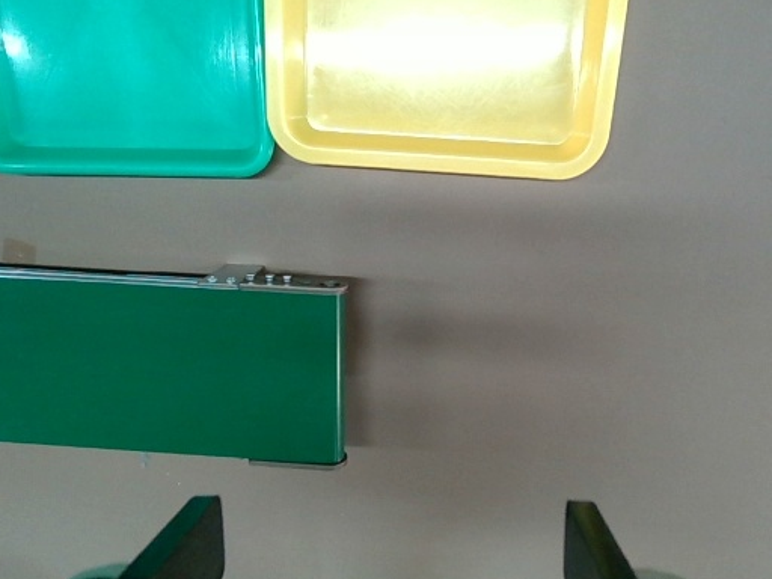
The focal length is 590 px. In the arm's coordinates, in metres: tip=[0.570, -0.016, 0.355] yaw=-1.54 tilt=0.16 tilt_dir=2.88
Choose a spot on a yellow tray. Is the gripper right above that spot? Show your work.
Yellow tray: pixel (431, 55)
Spot straight below the gripper: (439, 262)
Gap right in the picture ≈ -0.005 m
Gap up in the picture ≈ 0.167 m
Picture right, in the arm's axes = (cos(yaw), sin(yaw)) = (cos(-1.54), sin(-1.54)) = (0.031, -1.000)
Picture up, in the arm's axes = (-sin(yaw), cos(yaw)) = (1.000, 0.031)
Move = gap right * picture right + gap up * picture up = -0.005 * (0.031, -1.000) + 0.167 * (1.000, 0.031) = (0.167, 0.010) m
Target = tip + move = (0.570, -0.016) + (0.167, 0.010) = (0.737, -0.006) m
Distance to move = sqrt(0.167^2 + 0.010^2) = 0.167 m
Lined up (within 0.02 m)? 0.167 >= 0.02, so no
